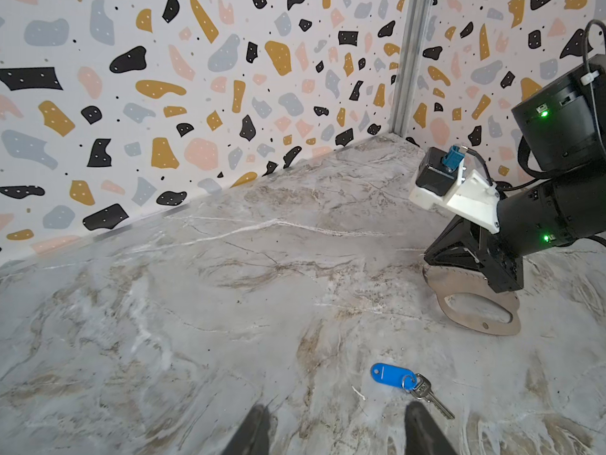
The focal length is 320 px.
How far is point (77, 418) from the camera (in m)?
0.30
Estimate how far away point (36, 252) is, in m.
0.46
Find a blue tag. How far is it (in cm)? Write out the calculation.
Position in the image: (386, 374)
Opposite edges: (370, 369), (417, 382)
Apparent span = √((417 - 370)² + (382 - 369)²) = 49 px
Physical span ≈ 5.1 cm
Depth = focal length × physical span / apparent span = 320 × 5.1 / 49 = 33.3 cm
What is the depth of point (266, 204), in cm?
55.8
